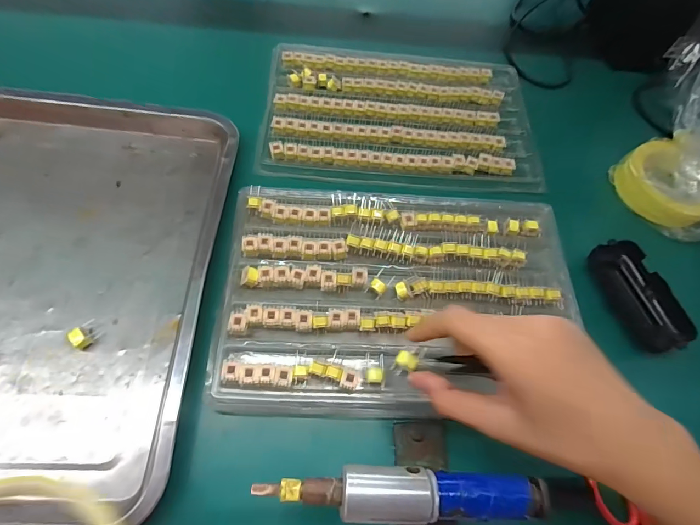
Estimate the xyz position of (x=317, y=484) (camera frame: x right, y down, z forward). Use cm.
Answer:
(-1.6, 10.8, 18.5)

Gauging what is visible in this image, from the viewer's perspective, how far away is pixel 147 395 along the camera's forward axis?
0.299 m

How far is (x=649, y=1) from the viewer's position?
0.506 meters

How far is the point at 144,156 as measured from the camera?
407 millimetres

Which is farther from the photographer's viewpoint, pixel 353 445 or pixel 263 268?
pixel 263 268

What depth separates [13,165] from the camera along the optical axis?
0.382 m

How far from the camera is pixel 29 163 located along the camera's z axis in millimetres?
384

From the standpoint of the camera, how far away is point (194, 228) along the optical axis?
37.4 cm

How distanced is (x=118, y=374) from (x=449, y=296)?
286mm

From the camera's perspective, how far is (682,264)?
430 millimetres

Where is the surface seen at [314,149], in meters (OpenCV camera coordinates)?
(-0.039, -0.122, 0.411)

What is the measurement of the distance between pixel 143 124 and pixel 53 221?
5.32 inches

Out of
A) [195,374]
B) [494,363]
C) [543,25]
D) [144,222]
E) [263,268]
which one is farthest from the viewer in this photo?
[543,25]

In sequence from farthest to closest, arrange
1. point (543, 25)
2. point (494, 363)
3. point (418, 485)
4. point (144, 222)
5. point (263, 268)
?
point (543, 25), point (144, 222), point (263, 268), point (494, 363), point (418, 485)

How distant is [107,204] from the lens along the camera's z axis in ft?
1.230

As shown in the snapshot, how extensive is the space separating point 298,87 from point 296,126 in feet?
0.241

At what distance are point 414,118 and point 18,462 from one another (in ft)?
1.585

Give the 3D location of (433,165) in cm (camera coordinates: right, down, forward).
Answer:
(9.3, -10.9, 42.4)

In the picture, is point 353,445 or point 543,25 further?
point 543,25

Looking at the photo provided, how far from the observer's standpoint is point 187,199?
0.390 meters

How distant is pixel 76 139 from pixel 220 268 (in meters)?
0.233

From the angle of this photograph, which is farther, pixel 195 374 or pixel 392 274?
pixel 392 274

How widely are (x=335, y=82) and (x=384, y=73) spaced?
0.068 m
